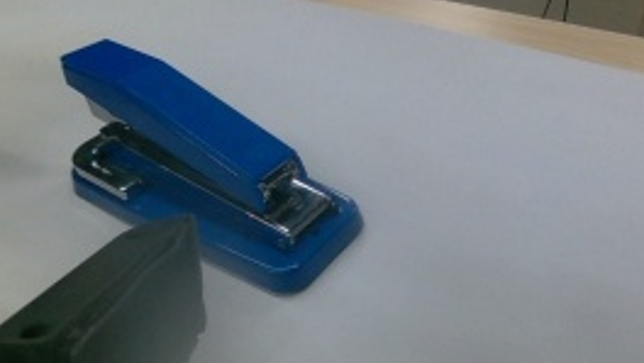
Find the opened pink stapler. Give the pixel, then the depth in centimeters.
This image doesn't seem to have an opened pink stapler in it.
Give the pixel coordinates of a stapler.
column 206, row 164
